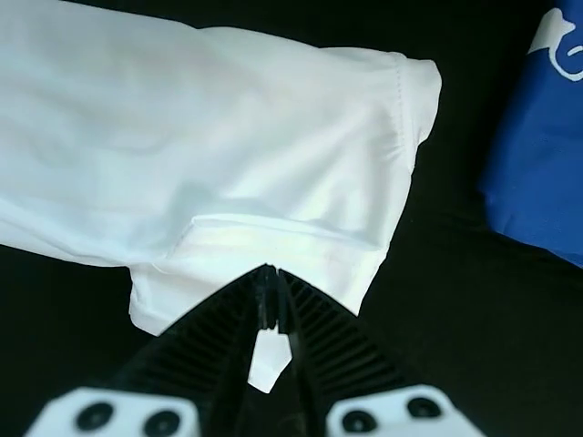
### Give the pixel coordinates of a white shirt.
182,137

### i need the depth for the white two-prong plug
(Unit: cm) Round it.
not in view

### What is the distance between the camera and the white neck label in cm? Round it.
white neck label not visible

